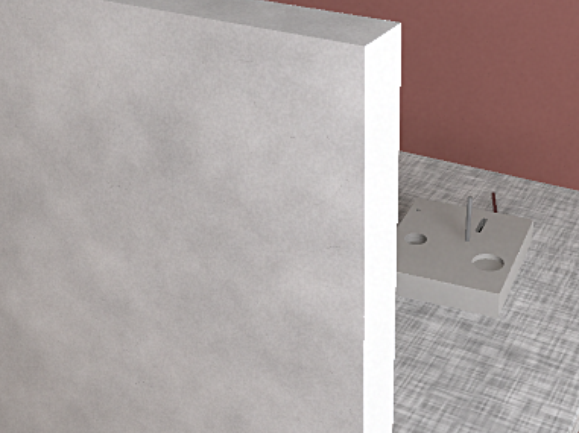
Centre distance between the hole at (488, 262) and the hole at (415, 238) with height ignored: 7.6 centimeters
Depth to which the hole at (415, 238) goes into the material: 0.9 centimeters
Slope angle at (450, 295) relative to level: 90 deg
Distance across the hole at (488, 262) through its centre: 2.9 centimeters
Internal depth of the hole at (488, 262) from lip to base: 0.5 centimeters
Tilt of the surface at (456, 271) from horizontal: 0 deg
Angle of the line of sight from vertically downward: 60 deg
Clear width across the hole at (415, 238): 2.2 centimeters
